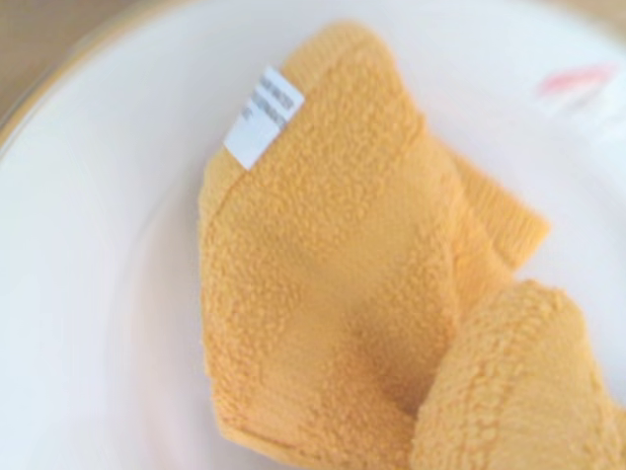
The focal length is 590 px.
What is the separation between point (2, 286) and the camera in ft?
0.52

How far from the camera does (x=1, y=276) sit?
157 mm

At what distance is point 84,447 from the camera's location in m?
0.16

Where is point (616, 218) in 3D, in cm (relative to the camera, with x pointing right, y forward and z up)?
(10.1, 19.6, 0.5)

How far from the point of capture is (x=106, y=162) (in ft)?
0.56

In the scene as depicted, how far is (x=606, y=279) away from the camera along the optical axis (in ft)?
0.64

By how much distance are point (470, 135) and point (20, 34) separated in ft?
0.49

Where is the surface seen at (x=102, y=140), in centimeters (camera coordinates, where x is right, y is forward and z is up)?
(-6.0, 17.0, 2.7)

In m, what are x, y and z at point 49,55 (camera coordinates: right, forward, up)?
(-0.085, 0.194, 0.058)

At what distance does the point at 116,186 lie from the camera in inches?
6.73

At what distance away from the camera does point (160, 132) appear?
174 millimetres

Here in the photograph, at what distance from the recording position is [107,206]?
0.559 feet

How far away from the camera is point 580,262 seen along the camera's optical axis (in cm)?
19.4
